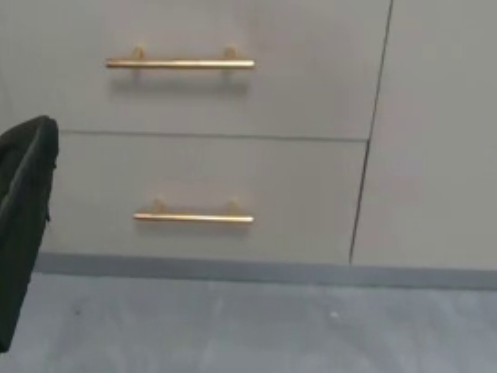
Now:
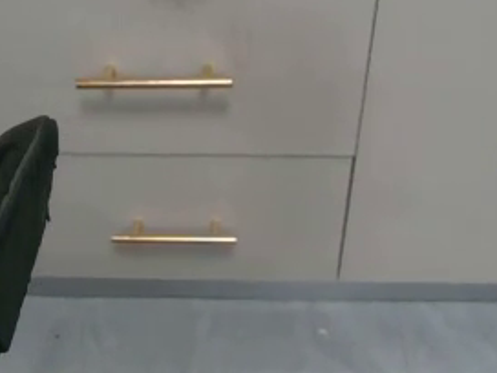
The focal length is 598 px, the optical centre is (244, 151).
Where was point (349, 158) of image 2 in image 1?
[364, 142]
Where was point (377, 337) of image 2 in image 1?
[387, 322]
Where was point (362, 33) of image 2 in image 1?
[379, 20]
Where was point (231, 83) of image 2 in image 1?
[252, 65]
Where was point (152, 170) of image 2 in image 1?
[174, 152]
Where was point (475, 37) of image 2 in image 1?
[488, 26]
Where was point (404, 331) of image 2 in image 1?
[414, 317]
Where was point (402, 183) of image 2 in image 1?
[415, 170]
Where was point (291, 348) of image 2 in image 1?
[303, 330]
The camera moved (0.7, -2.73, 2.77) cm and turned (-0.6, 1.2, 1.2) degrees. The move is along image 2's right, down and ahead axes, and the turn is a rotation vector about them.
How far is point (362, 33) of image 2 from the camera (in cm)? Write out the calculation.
Same point in image 1: (379, 20)
Lens distortion: small
Corrected for the turn = (379, 20) rotated by (0.6, -1.2, -1.2) degrees = (363, 11)
Disparity in y = 11 - 33 = -22 px
Pixels from centre = 11 - 151 = -140 px
Depth = (focal length · move down - pixels from centre · move ahead) / disparity = (598 · (-2.73) - (-140) · 2.77) / (-22) = (-1632.54 - (-387.8)) / (-22) = -1244.74 / (-22) = 56.6 cm
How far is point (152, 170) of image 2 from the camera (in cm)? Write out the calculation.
Same point in image 1: (174, 152)
Lens distortion: small
Corrected for the turn = (174, 152) rotated by (0.6, -1.2, -1.2) degrees = (161, 147)
Disparity in y = 147 - 170 = -23 px
Pixels from centre = 147 - 151 = -4 px
Depth = (focal length · move down - pixels from centre · move ahead) / disparity = (598 · (-2.73) - (-4) · 2.77) / (-23) = (-1632.54 - (-11.08)) / (-23) = -1621.46 / (-23) = 70.5 cm
